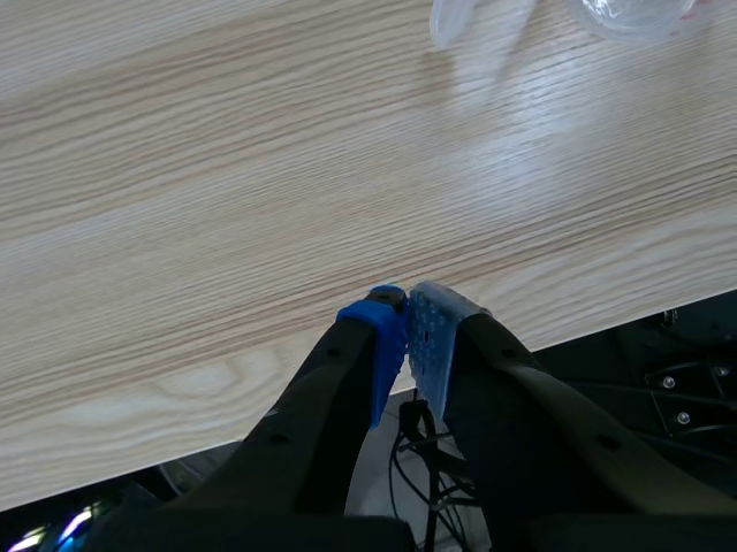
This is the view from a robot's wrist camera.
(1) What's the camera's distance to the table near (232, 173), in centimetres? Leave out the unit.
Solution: 21.4
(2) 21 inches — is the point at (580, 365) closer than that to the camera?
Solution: yep
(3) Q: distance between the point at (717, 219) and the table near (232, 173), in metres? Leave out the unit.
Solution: 0.215
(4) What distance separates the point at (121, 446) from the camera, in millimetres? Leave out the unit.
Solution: 197
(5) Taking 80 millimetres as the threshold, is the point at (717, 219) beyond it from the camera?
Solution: yep
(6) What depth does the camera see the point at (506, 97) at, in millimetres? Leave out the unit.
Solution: 207
